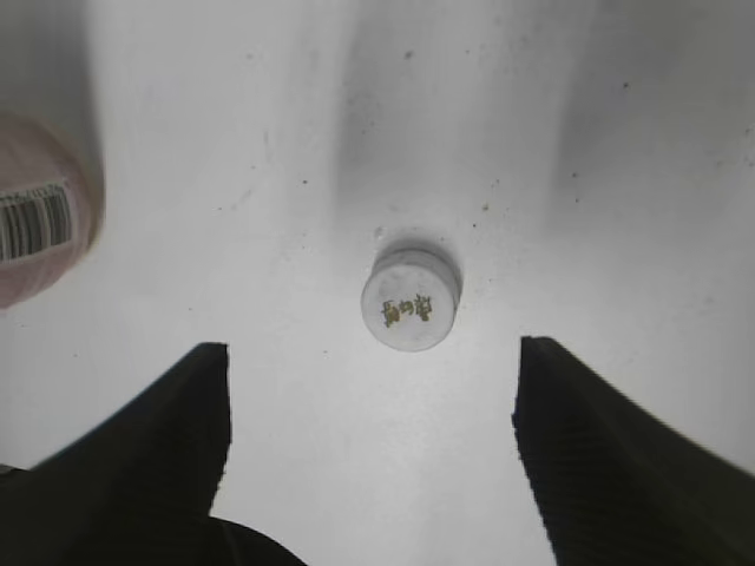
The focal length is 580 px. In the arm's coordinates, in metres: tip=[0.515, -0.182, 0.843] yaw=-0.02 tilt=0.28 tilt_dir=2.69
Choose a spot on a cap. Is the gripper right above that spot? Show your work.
Cap: at (409, 304)
Going straight down, the gripper lands at: (418, 293)
Error right in the picture ≈ -0.002 m
Error up in the picture ≈ -0.004 m
Picture right, in the arm's axes = (cos(yaw), sin(yaw)) = (cos(-0.02), sin(-0.02)) = (1.000, -0.020)
Picture up, in the arm's axes = (-sin(yaw), cos(yaw)) = (0.020, 1.000)
Move = error right × picture right + error up × picture up = -0.002 × (1.000, -0.020) + (-0.004) × (0.020, 1.000) = (-0.002, -0.004) m
New position = tip + move = (0.515, -0.182) + (-0.002, -0.004) = (0.513, -0.186) m
Distance to move = √((-0.002)² + (-0.004)²) = 0.004 m
Lined up (within 0.02 m)? 0.004 < 0.02, so yes
